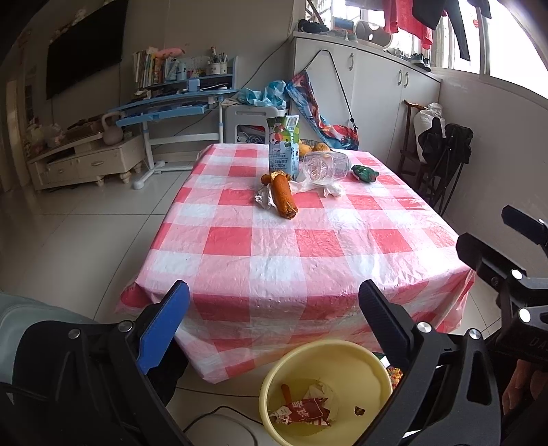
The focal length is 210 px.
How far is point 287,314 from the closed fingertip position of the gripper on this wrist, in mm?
104

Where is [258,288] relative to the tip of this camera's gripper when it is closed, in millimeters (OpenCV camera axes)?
(-14, 29, 71)

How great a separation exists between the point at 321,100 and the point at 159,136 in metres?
1.241

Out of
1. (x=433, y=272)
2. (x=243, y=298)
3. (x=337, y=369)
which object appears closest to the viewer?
(x=243, y=298)

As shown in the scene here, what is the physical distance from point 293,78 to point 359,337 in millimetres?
1318

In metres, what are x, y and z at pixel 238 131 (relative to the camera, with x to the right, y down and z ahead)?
(-0.225, -0.599, 1.285)

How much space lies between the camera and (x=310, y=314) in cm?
21.5

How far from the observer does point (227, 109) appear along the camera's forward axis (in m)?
1.175

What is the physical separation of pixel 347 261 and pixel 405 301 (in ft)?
0.358

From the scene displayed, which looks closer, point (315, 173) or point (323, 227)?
point (323, 227)

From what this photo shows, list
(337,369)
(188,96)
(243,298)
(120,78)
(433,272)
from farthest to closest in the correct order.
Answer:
(120,78)
(188,96)
(337,369)
(433,272)
(243,298)

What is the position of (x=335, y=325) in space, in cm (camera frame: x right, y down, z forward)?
(8.4, 13.7, 25.3)

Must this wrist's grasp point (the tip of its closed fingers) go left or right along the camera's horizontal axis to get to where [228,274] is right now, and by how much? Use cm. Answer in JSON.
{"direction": "left", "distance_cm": 4.6}

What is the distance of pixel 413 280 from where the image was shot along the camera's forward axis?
211 mm

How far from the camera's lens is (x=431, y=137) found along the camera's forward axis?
0.914 meters

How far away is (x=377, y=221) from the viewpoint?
308 millimetres

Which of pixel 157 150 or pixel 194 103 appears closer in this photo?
pixel 194 103

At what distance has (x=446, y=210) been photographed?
1.167 m

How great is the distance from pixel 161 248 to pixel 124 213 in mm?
1064

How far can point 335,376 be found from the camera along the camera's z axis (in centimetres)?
38.3

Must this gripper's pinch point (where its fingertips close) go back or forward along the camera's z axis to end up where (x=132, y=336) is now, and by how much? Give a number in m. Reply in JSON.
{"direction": "back", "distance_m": 0.071}

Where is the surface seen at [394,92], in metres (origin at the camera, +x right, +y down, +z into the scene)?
(0.853, -0.923, 1.095)

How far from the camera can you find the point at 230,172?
16.67 inches

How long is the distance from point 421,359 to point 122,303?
0.279 m

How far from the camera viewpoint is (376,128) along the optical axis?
1269mm

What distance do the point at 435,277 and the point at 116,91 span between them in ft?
7.039

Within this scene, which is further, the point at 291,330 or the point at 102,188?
the point at 102,188
